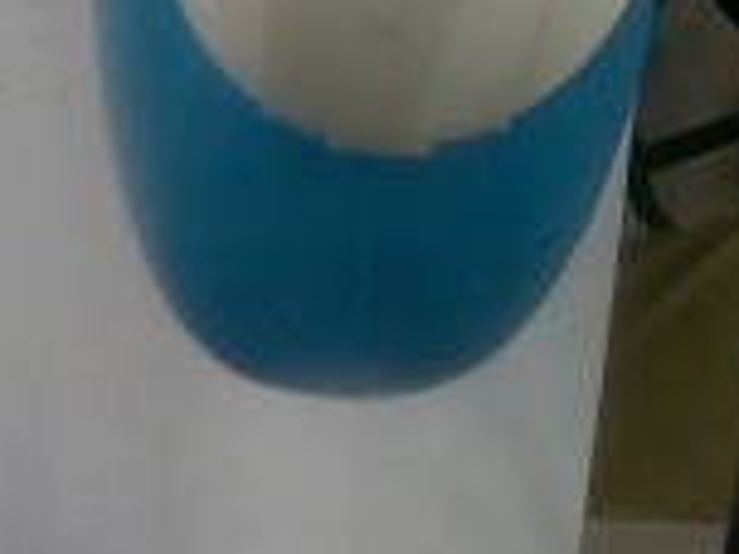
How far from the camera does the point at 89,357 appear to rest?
352mm

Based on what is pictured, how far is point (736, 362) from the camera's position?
504 mm

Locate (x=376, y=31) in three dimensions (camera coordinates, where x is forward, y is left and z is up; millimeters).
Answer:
(78, 0, 18)

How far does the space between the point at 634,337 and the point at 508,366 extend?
17.2 cm

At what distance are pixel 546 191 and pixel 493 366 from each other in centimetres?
26.8

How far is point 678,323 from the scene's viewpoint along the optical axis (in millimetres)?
514

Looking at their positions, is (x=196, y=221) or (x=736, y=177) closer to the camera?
(x=196, y=221)

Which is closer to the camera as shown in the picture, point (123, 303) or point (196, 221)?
point (196, 221)

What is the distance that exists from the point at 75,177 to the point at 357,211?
0.27 metres

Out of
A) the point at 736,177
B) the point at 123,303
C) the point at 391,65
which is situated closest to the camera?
the point at 391,65

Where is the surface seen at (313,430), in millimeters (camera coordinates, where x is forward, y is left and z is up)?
(364, 20, -52)

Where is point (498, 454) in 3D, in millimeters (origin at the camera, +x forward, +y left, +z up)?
(371, -42, -60)

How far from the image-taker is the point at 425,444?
0.37 meters

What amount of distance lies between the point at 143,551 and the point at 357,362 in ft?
0.92

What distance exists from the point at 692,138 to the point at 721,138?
20 millimetres

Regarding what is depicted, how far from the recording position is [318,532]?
371 millimetres

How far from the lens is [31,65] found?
1.088 ft

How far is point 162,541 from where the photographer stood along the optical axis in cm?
36.7

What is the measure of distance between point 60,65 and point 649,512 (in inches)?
13.94

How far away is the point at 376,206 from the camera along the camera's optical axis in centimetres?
9.2

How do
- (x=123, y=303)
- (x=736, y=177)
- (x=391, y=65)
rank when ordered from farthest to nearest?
(x=736, y=177), (x=123, y=303), (x=391, y=65)

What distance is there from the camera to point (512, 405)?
14.47 inches
